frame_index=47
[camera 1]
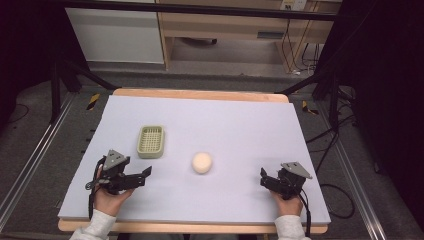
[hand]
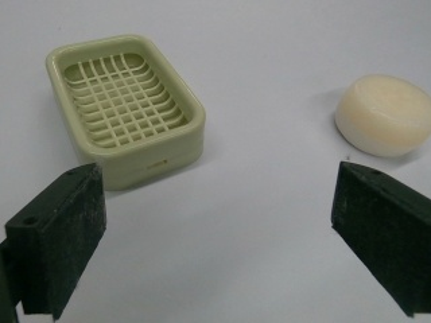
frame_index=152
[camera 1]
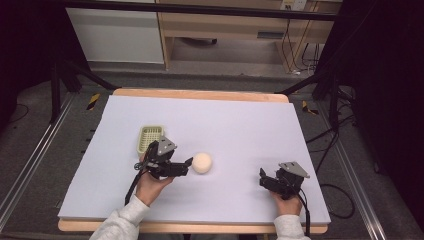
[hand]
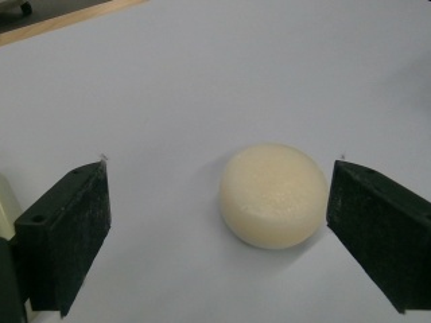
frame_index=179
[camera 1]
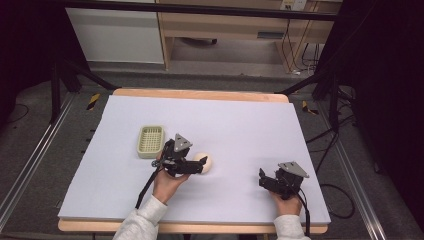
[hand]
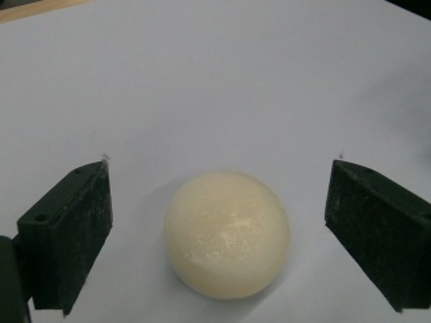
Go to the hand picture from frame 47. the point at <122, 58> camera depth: 9 in
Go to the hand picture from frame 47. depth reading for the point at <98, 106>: 8 in
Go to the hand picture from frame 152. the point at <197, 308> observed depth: 6 in
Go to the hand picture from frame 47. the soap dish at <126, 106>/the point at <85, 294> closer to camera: the point at <85, 294>
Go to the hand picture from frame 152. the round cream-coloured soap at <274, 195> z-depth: 7 in
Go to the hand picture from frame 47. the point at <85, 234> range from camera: 3 in
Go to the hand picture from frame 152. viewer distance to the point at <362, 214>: 3 in
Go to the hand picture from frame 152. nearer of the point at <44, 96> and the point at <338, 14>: the point at <44, 96>
